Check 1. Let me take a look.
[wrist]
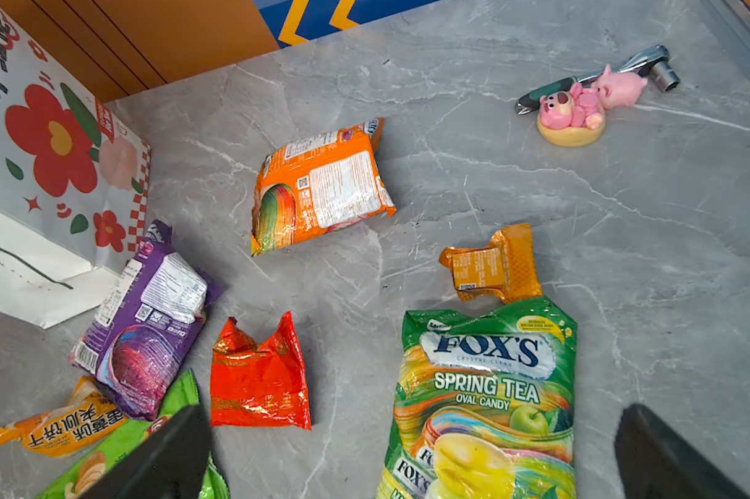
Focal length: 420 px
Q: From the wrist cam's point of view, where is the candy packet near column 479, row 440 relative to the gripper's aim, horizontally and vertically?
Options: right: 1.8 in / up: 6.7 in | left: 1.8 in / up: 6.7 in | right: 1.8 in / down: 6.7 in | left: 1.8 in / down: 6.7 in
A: right: 1.8 in / down: 6.7 in
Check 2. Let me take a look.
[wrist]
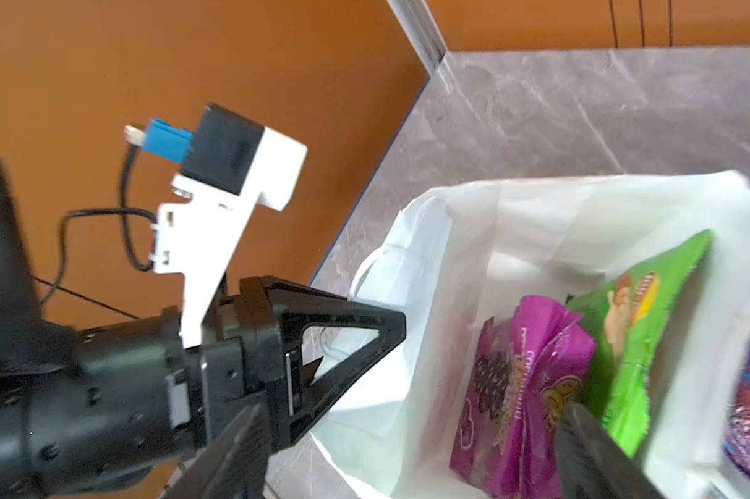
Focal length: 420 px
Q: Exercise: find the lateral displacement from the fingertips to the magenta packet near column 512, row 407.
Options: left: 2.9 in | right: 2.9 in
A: right: 2.9 in
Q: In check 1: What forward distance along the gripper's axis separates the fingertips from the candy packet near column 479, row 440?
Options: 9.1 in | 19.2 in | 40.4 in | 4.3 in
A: 4.3 in
